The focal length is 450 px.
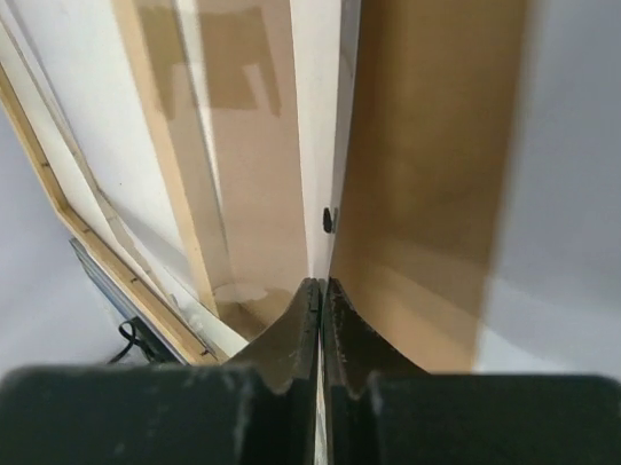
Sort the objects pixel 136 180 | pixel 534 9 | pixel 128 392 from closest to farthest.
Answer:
1. pixel 128 392
2. pixel 534 9
3. pixel 136 180

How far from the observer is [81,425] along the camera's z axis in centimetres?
3.0

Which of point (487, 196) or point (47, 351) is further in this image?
point (47, 351)

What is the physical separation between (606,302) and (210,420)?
0.110m

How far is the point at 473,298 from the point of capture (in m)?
0.138

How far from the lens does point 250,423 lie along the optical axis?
0.111 feet

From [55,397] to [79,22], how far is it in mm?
303

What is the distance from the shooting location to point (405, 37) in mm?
112

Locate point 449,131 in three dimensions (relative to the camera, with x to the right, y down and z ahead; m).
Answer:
(0.037, -0.027, 0.116)

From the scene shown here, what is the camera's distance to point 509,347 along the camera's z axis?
0.442 ft

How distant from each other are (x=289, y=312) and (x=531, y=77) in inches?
3.03

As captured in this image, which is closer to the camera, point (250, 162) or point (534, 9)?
point (534, 9)

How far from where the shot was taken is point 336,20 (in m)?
0.121

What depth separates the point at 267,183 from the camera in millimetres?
199

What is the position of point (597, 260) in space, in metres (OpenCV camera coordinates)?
(0.069, 0.007, 0.102)

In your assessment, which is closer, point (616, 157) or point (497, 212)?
point (616, 157)

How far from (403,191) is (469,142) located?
1.15 inches

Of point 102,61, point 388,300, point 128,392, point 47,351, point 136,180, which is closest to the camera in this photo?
point 128,392

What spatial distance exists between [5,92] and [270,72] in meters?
0.464

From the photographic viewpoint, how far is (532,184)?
0.348 feet

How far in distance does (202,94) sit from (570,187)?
0.161 meters

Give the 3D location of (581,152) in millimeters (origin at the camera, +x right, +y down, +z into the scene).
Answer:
(60, -17, 94)

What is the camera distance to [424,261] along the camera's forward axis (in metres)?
0.146
